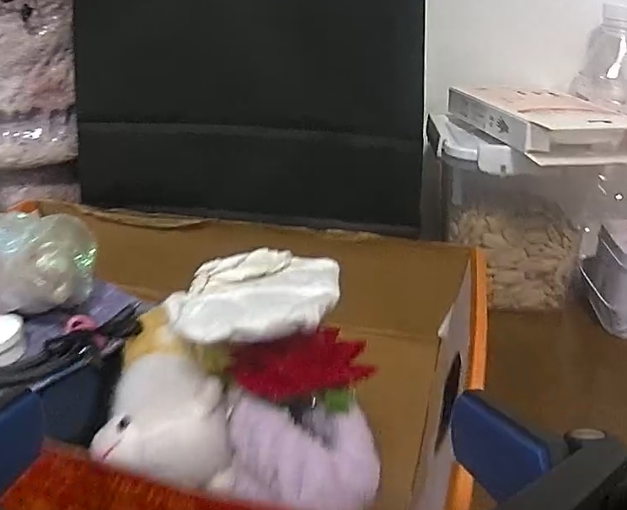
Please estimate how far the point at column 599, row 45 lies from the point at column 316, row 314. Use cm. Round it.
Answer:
35 cm
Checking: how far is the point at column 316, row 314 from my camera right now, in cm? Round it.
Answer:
26 cm
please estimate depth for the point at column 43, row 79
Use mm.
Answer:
420 mm
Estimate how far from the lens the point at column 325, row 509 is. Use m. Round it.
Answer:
0.22 m
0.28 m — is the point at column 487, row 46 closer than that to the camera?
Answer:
No
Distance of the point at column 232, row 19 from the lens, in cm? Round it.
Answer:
39 cm
